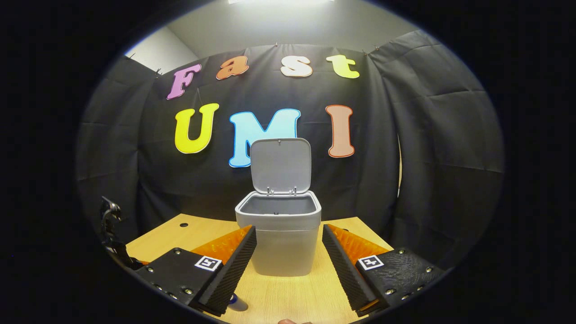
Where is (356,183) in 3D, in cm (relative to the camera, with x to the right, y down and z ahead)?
(37.0, 10.9, 72.8)

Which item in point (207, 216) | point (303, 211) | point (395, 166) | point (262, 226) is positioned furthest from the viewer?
point (207, 216)

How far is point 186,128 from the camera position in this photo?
62.5 cm

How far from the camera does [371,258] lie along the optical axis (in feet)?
0.208

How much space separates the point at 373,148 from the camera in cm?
67.9

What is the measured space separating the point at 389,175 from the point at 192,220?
1.176 m

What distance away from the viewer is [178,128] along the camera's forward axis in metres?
0.620

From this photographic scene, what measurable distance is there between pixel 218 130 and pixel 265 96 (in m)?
0.313

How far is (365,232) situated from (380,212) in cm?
22.5

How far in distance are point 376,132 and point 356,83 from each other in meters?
0.365

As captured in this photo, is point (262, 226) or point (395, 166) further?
point (395, 166)

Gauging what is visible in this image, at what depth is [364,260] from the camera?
0.208ft

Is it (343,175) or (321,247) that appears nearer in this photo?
(321,247)

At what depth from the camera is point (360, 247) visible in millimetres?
88

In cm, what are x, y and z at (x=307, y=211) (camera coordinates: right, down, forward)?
(5.9, 16.6, 44.5)

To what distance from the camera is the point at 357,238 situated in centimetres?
10.4

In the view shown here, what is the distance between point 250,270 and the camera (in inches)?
13.11

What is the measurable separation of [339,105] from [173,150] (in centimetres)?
98.2

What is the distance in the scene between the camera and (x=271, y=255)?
0.292 metres

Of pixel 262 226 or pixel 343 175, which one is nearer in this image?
pixel 262 226

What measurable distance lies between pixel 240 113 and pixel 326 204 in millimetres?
704

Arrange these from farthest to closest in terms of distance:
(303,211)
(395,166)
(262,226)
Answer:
(395,166) > (303,211) > (262,226)

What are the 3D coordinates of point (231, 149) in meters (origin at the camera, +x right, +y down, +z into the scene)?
(-0.285, -0.094, 0.653)
